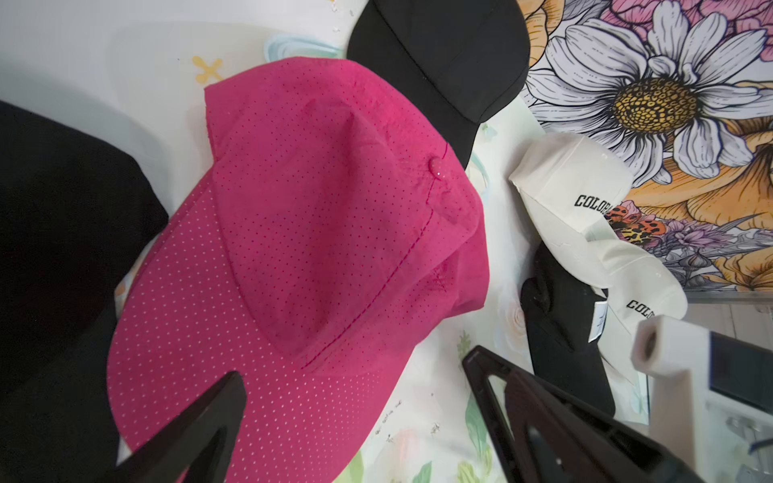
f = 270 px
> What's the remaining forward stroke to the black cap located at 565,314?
178 millimeters.
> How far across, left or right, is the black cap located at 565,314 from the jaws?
217 millimeters to the right.
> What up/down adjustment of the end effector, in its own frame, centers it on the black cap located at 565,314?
132 millimeters down.
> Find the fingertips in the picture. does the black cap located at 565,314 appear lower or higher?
Higher.
